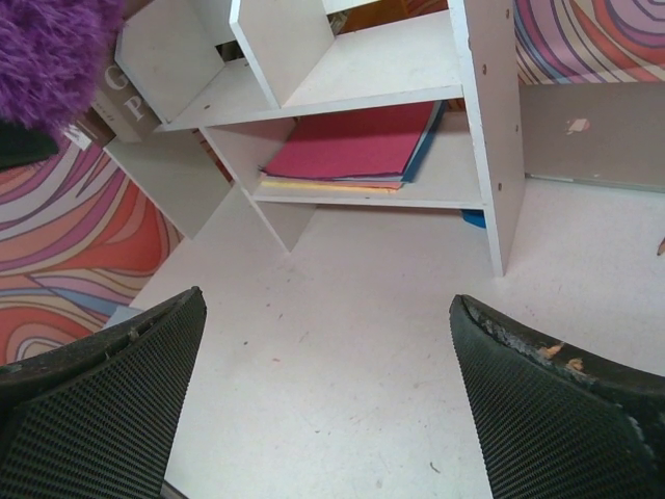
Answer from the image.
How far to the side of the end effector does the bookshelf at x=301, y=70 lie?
left: 3 centimeters
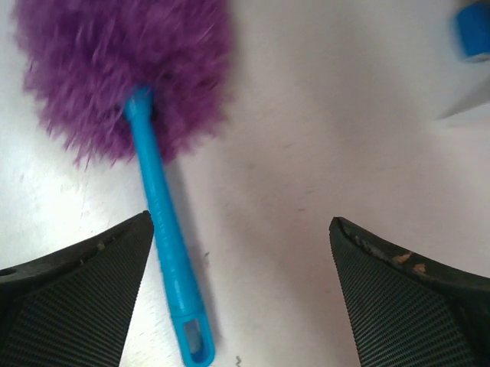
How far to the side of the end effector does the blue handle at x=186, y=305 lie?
left: 4 centimeters
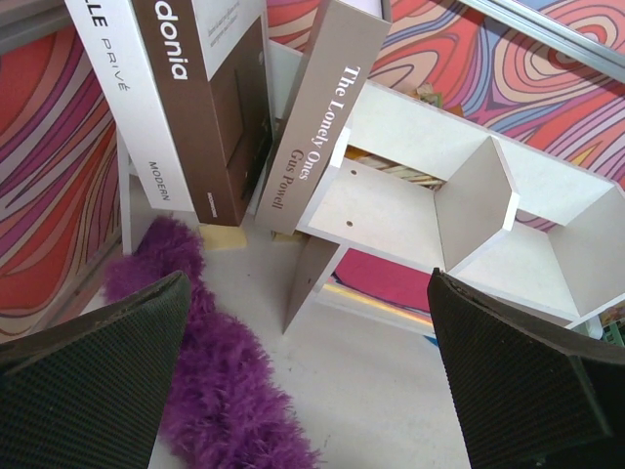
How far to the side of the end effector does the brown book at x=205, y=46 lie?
left: 7 centimeters
